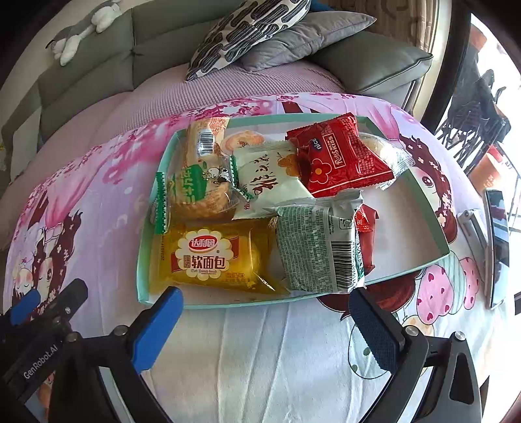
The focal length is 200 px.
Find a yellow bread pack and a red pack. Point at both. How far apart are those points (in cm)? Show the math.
Yellow bread pack: pixel (228, 256), depth ≈ 13.5 cm
Red pack: pixel (335, 162), depth ≈ 14.0 cm
Offset across the image ≈ 10.5 cm
Depth offset = 14.0 − 13.5 = 0.5 cm
Distance = √(offset across the image² + depth offset²) = √(10.5² + 0.5²) = 10.5 cm
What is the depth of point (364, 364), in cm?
12.4
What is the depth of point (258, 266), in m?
0.140
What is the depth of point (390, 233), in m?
0.181
